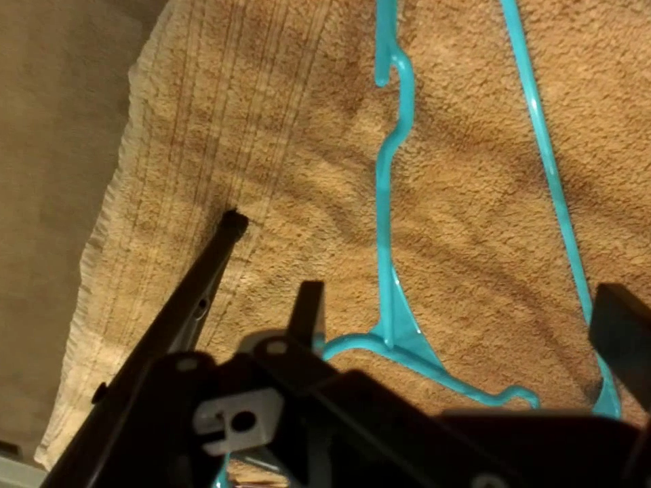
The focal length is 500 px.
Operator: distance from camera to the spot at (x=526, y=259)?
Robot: 30.2 centimetres
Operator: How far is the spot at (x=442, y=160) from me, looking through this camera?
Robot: 26.7 centimetres
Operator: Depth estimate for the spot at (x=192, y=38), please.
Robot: 26.3 centimetres
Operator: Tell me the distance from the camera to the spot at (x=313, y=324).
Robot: 12.9 centimetres
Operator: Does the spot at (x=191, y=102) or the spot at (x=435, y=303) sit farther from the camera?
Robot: The spot at (x=435, y=303)
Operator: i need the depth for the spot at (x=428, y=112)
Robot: 25.8 centimetres
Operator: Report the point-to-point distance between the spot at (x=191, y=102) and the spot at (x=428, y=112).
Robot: 13.2 centimetres
